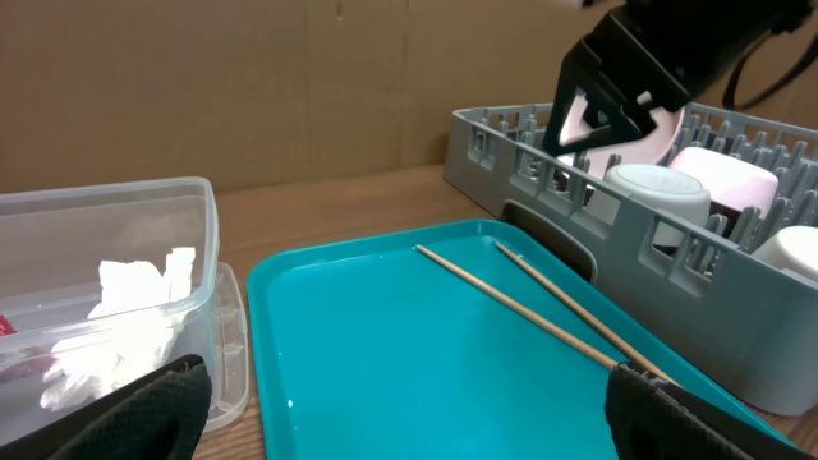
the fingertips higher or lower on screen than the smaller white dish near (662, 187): lower
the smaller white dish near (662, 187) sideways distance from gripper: right by 251 mm
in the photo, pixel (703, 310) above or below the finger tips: above
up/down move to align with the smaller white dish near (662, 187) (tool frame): down by 69 mm
